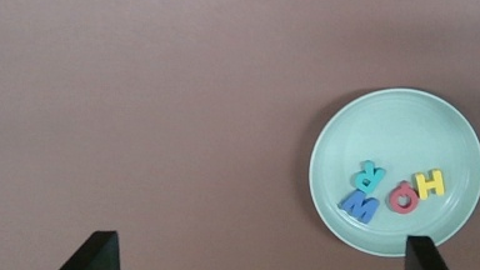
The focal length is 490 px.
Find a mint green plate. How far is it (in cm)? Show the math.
Pixel: (405, 130)
Edge pixels: (396, 89), (396, 255)
Size in pixels = 255 - 89 = 166 px
True size: about 19.6 cm
Distance from the camera = focal length * true size / size in pixels = 490 * 19.6 / 166 = 57.9 cm
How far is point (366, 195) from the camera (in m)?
0.573
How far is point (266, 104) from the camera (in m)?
0.568
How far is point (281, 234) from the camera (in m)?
0.589
